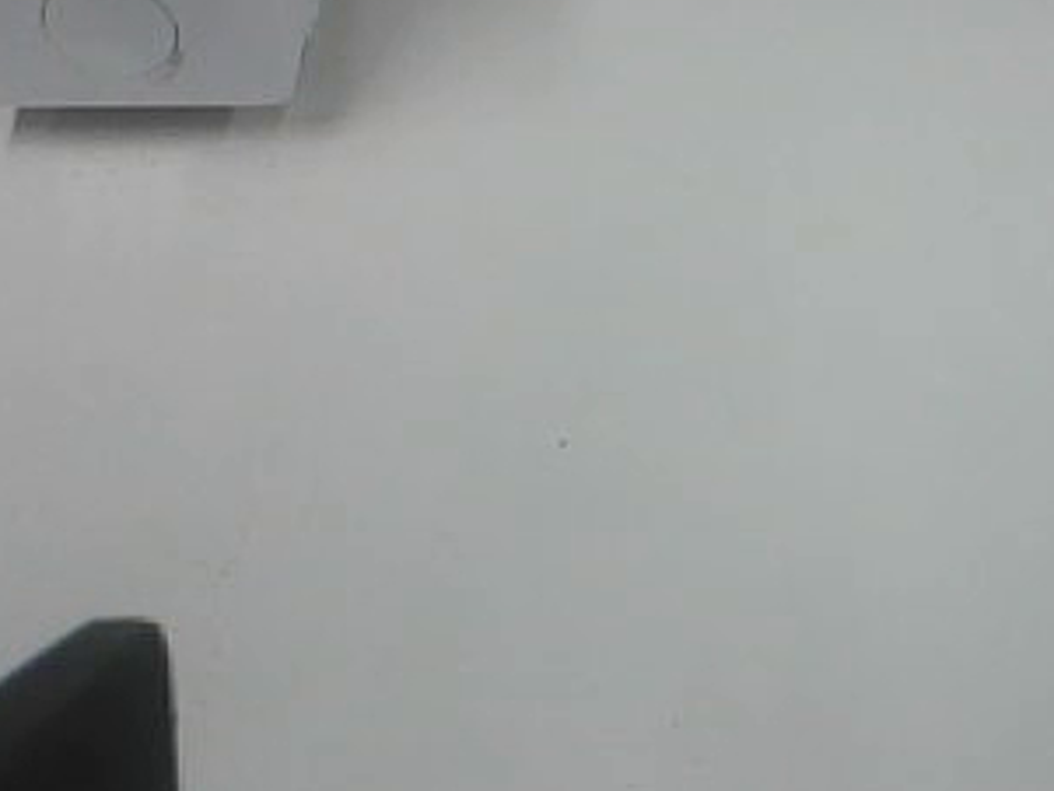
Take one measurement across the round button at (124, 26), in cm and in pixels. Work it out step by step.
True size ≈ 3.6 cm
Edge pixels: (43, 26), (176, 26)
Size in the image = 176 − 43 = 133 px
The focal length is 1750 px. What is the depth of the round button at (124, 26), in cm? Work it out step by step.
Depth = focal length × true size / size in the image = 1750 × 3.6 / 133 = 47.4 cm
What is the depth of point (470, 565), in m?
0.423
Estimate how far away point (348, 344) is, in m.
0.471
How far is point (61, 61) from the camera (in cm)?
49.5
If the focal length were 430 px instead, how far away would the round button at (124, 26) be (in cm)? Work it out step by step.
Depth = focal length × true size / size in the image = 430 × 3.6 / 133 = 11.6 cm
